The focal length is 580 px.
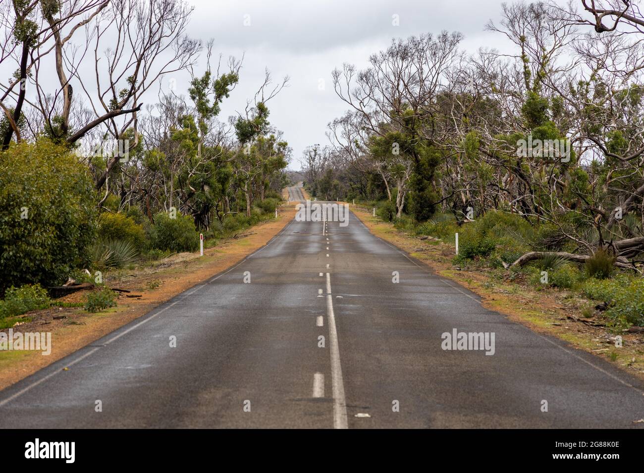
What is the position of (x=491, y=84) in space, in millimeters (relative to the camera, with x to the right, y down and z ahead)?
(10000, -8948, 34281)

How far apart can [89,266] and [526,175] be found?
18972 mm

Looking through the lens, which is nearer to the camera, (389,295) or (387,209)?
(389,295)

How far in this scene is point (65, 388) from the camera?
7867mm

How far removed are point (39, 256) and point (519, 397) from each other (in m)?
14.2

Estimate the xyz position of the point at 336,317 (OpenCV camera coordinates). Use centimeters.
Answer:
(32, 185, 1328)

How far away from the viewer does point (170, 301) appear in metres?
16.3

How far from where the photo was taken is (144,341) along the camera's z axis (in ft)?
35.8

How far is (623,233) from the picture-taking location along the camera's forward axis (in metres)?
23.4

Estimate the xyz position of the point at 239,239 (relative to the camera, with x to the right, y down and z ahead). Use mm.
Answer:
(-6315, 247, 44531)

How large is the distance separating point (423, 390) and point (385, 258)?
21.8 m

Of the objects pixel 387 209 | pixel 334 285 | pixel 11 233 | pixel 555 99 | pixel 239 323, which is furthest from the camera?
pixel 387 209

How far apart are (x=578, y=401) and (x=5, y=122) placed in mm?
23652

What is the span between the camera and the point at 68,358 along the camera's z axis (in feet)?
32.0

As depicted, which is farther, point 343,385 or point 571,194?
point 571,194

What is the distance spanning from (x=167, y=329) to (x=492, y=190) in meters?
28.5

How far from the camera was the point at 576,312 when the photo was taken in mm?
14352

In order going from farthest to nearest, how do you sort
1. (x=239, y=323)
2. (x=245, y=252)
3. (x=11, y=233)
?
(x=245, y=252), (x=11, y=233), (x=239, y=323)

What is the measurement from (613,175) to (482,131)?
719 centimetres

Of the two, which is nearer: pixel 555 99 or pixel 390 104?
pixel 555 99

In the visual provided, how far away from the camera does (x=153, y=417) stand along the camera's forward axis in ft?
21.5

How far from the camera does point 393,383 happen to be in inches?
316

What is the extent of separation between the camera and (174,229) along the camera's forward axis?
3381cm
